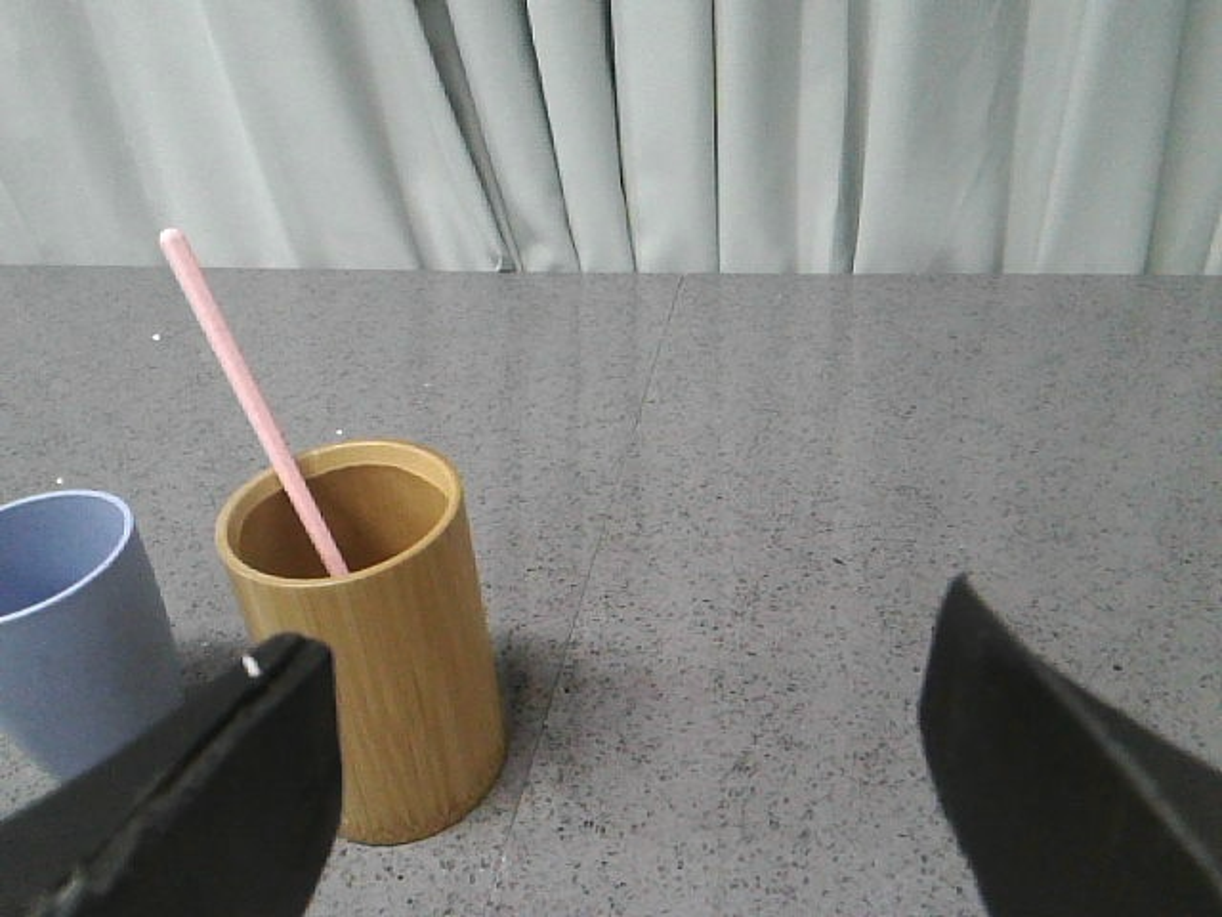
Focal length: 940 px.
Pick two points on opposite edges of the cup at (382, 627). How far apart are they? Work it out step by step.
Real size ≈ 15.0 cm
Edge pixels: (314, 449), (456, 820)
Apparent size = √((456 − 314)² + (820 − 449)²) = 397 px
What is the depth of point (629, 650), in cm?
43.2
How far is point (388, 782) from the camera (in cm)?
33.9
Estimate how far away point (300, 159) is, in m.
0.801
